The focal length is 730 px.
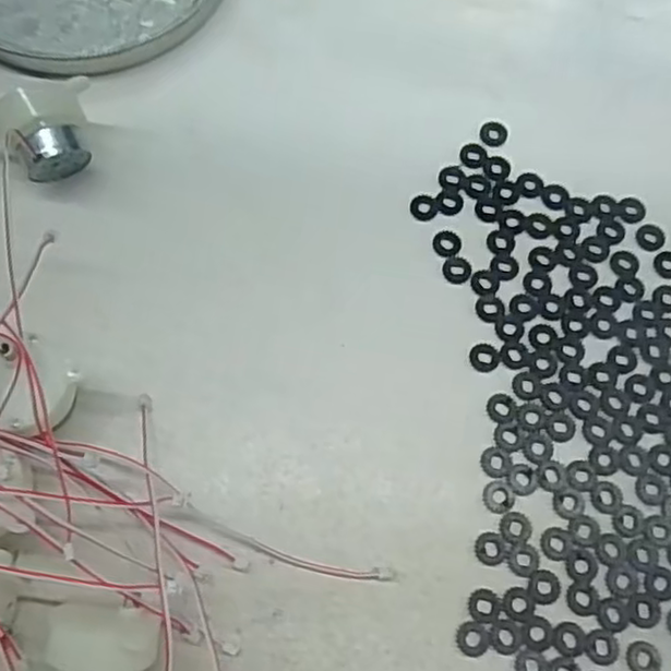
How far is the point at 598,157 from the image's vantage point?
29.2 cm

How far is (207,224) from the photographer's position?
276mm

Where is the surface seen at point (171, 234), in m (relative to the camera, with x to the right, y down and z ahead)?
(-0.061, -0.038, 0.272)

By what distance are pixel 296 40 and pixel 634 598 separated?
0.246 meters

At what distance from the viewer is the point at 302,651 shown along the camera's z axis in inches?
8.79

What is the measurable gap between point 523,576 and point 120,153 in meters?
0.211

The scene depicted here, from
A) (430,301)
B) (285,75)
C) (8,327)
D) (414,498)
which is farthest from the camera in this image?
(285,75)

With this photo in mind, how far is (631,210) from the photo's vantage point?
0.935 feet

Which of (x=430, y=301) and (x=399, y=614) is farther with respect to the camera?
(x=430, y=301)

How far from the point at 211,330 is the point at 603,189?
0.525ft

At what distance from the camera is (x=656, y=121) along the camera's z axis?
0.298 meters

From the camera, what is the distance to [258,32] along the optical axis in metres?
0.307

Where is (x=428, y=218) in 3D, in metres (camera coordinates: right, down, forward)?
(0.035, -0.044, 0.281)

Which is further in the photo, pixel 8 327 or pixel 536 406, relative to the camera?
pixel 536 406

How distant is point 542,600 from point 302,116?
0.201 metres

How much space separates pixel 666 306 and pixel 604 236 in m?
0.034

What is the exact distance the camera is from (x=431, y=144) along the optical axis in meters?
0.292

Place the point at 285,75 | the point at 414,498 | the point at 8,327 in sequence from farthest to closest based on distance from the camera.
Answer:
the point at 285,75 → the point at 414,498 → the point at 8,327

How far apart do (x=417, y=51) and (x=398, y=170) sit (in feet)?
0.188

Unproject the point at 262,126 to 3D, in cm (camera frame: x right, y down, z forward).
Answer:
(-2.9, -8.3, 29.3)

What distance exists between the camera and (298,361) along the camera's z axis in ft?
0.852

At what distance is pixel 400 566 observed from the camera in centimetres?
23.4

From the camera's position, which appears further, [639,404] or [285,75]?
[285,75]
